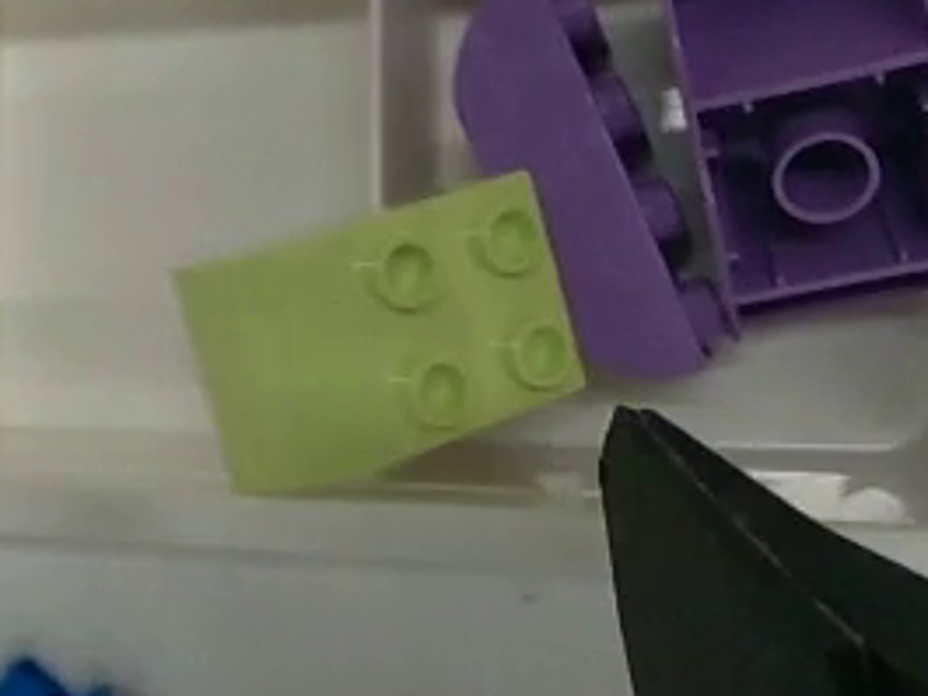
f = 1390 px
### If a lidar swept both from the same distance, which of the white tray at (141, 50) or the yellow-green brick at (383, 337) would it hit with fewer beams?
The yellow-green brick.

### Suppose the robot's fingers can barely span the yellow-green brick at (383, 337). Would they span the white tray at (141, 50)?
No.

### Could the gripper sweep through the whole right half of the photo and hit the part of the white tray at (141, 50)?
No.

